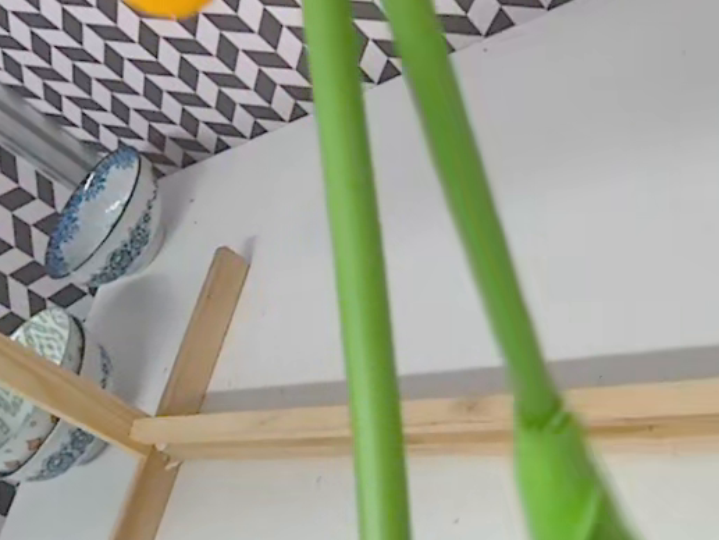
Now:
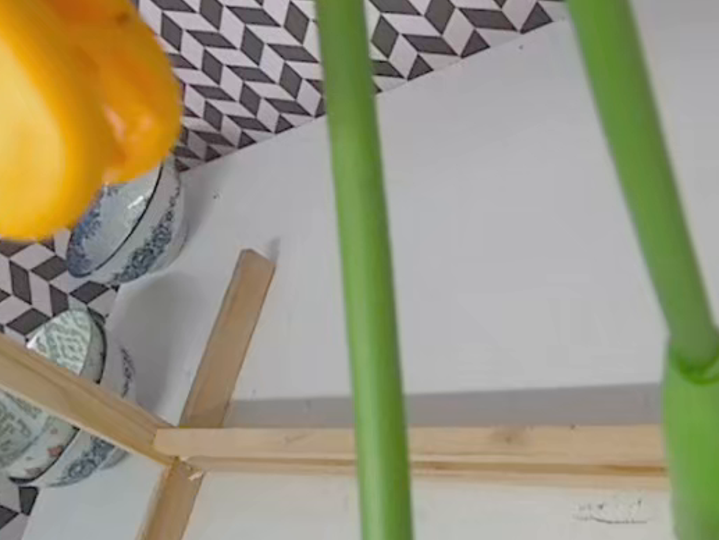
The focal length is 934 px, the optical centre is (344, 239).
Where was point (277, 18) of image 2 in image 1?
[251, 25]
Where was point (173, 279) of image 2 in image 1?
[150, 279]
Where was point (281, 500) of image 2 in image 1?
[256, 483]
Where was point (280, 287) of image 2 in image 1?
[255, 282]
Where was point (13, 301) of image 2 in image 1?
out of view
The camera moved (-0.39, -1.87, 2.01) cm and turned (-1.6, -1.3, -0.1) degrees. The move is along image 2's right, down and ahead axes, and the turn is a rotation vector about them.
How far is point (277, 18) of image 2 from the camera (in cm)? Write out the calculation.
Match in image 1: (251, 25)
Lens distortion: small, but non-square pixels can throw off triangulation
Depth: about 63.3 cm
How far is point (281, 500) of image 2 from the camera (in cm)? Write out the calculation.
Match in image 1: (256, 483)
Lens distortion: small, but non-square pixels can throw off triangulation
Depth: about 49.5 cm
